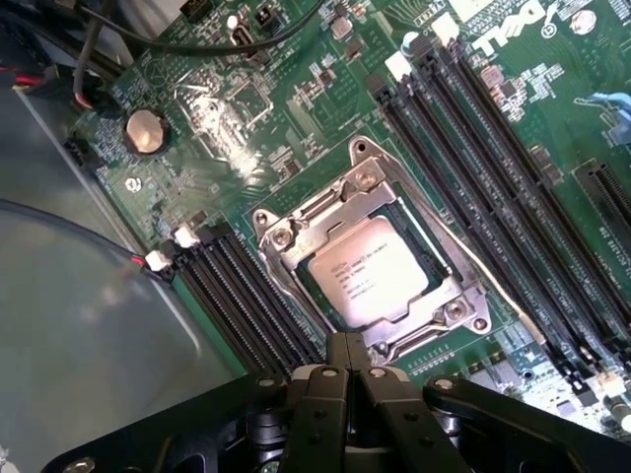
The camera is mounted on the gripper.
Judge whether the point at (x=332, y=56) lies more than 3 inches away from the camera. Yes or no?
Yes.
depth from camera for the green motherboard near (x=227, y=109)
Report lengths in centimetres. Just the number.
18.0
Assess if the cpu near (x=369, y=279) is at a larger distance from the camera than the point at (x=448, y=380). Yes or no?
Yes.
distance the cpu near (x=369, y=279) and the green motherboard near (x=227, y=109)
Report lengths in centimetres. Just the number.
10.2
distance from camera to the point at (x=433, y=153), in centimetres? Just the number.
16.2
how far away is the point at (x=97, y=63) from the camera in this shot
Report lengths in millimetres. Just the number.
194
